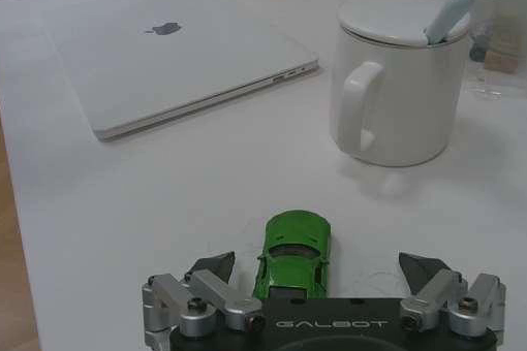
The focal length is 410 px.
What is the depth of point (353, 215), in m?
0.257
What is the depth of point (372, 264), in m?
0.230
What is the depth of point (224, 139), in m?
0.318
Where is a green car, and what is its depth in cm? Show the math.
Location: (297, 245)
Endpoints: (262, 253), (327, 258)
Span in the image = √((327 − 262)² + (258 − 253)²) = 65 px
Real span ≈ 3.4 cm
Distance = focal length × real span / span in the image = 410 × 3.4 / 65 = 21.4 cm
